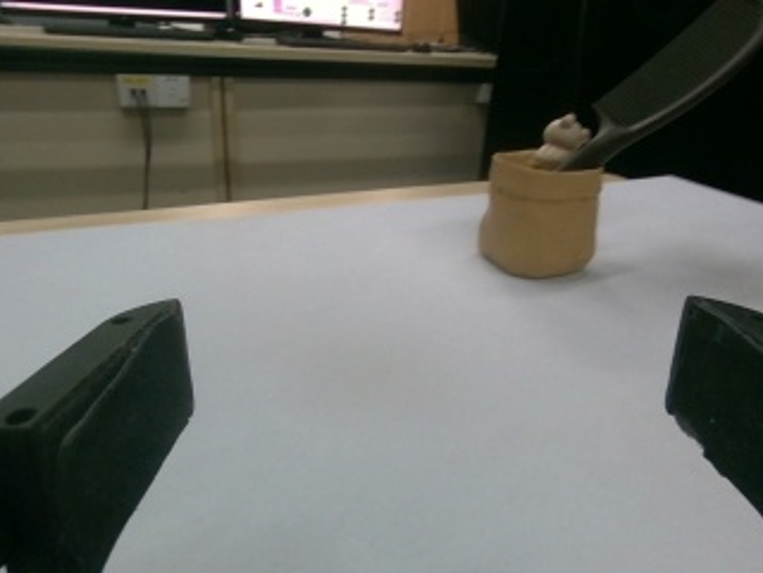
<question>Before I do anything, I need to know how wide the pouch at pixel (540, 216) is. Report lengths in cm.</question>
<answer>7.4</answer>
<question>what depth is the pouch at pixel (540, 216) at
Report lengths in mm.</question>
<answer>345</answer>
